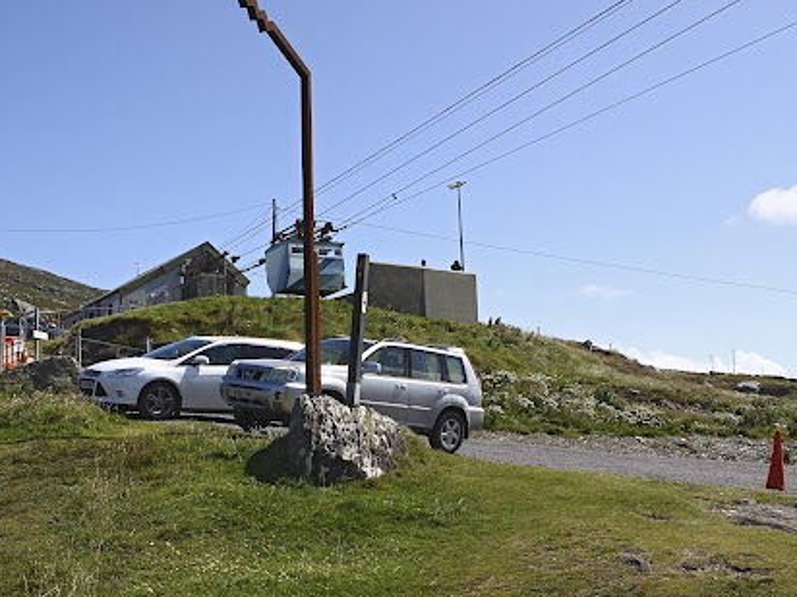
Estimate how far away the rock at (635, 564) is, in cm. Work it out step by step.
Endpoints: (619, 554), (651, 570)
Real size ≈ 26.3 cm
Size in the image = √((651 - 619)² + (570 - 554)²) = 36 px
Focal length ≈ 1030 px
Depth = focal length × real size / size in the image = 1030 × 26.3 / 36 = 752.5 cm
